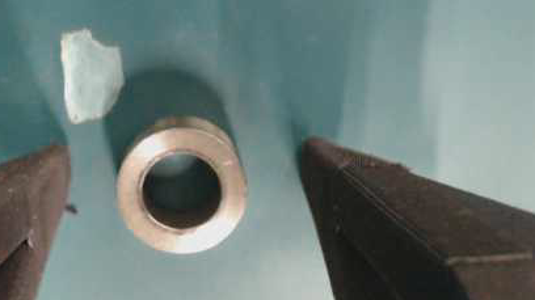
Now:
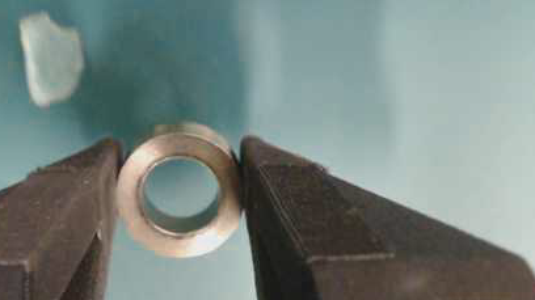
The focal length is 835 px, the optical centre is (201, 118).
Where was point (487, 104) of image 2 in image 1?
[526, 110]
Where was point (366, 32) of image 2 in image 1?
[400, 25]
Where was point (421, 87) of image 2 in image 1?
[456, 88]
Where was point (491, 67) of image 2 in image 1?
[534, 70]
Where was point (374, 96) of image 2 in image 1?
[404, 96]
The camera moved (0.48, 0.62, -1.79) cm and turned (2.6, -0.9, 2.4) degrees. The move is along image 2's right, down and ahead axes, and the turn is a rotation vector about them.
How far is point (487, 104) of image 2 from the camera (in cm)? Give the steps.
Match in image 1: (526, 110)
Lens distortion: small
Corrected for the turn = (526, 110) rotated by (-2.6, 0.9, -2.4) degrees = (541, 134)
Disparity in x = 541 - 487 = 54 px
Pixels from centre = 541 - 201 = 340 px
Depth = (focal length × move right - pixels from centre × move ahead) / disparity = (835 × 0.48 - 340 × (-1.79)) / 54 = (400.8 - (-608.6)) / 54 = 1009.4 / 54 = 18.7 cm
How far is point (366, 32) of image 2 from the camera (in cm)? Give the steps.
Match in image 1: (400, 25)
Lens distortion: small
Corrected for the turn = (400, 25) rotated by (-2.6, 0.9, -2.4) degrees = (410, 54)
Disparity in x = 410 - 366 = 44 px
Pixels from centre = 410 - 201 = 209 px
Depth = (focal length × move right - pixels from centre × move ahead) / disparity = (835 × 0.48 - 209 × (-1.79)) / 44 = (400.8 - (-374.11)) / 44 = 774.91 / 44 = 17.6 cm
